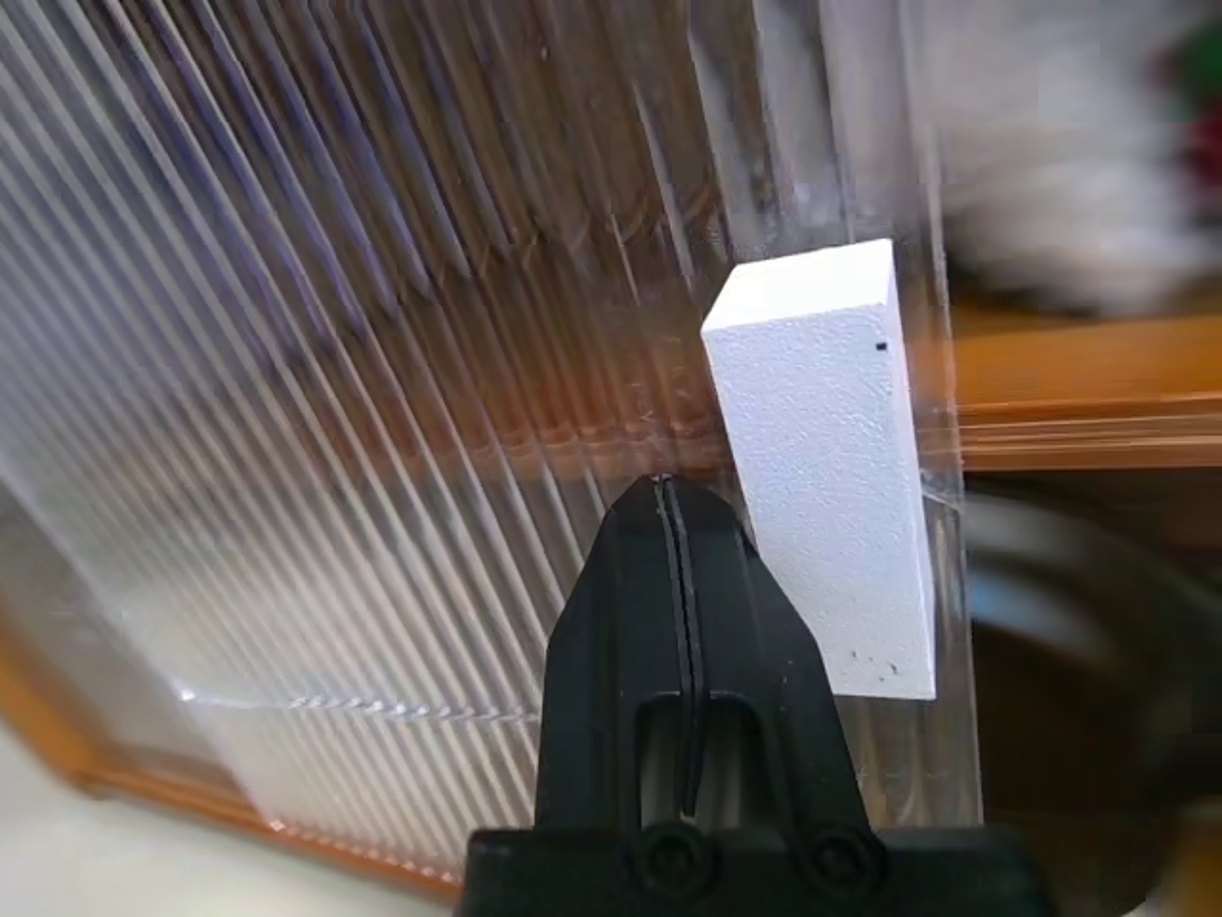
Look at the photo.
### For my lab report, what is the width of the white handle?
~19 millimetres

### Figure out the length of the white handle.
~55 millimetres

